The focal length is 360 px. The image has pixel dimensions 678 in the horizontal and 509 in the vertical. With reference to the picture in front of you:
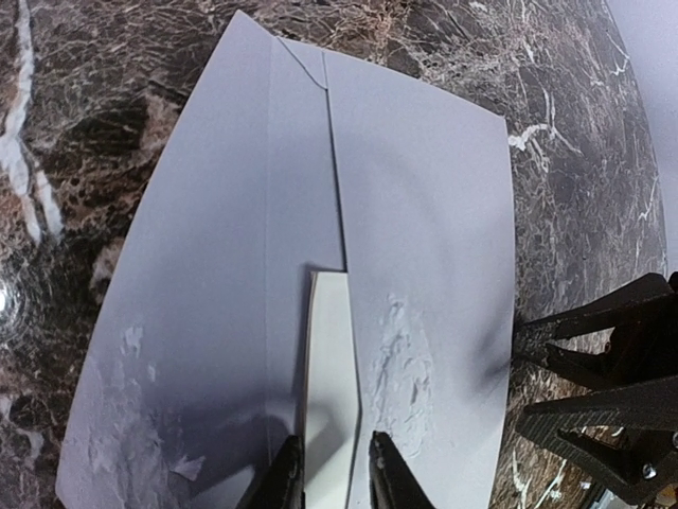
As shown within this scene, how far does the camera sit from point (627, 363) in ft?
0.419

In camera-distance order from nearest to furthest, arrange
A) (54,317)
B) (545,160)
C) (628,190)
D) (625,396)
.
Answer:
(54,317), (625,396), (545,160), (628,190)

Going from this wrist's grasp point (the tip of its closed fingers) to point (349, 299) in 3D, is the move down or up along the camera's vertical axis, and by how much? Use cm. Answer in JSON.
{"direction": "up", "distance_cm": 4.2}

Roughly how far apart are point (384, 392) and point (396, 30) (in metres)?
0.126

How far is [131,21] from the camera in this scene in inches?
2.84

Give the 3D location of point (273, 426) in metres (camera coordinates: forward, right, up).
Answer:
(0.089, -0.015, -0.045)

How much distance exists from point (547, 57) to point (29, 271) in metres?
0.270

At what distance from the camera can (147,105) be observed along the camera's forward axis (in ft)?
0.250

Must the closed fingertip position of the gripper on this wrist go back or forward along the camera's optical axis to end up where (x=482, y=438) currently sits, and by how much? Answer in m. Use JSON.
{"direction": "forward", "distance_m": 0.042}

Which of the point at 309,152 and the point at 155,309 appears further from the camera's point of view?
the point at 309,152

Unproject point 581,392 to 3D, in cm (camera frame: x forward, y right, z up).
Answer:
(19.5, 17.1, -9.3)

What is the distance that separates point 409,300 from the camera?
0.366 ft

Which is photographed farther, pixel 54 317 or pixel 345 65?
pixel 345 65

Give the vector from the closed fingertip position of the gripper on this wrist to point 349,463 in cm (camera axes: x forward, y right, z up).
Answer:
(0.8, 0.3, -1.0)

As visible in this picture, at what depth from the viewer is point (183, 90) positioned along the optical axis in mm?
81

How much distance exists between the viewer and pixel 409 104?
116mm

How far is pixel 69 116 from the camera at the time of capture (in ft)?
0.219

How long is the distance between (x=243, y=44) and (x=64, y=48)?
0.162ft

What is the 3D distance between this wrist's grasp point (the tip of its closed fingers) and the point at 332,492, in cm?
2.1

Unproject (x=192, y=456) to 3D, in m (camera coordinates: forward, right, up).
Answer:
(0.078, -0.035, -0.050)

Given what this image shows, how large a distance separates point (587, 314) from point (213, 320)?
0.472ft

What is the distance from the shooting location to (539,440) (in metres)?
0.106

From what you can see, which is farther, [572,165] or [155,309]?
[572,165]

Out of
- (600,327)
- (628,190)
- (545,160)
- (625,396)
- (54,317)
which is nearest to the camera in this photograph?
(54,317)

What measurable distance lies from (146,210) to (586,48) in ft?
1.154

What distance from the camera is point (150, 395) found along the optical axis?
0.244ft

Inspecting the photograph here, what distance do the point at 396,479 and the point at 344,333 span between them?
0.141 ft
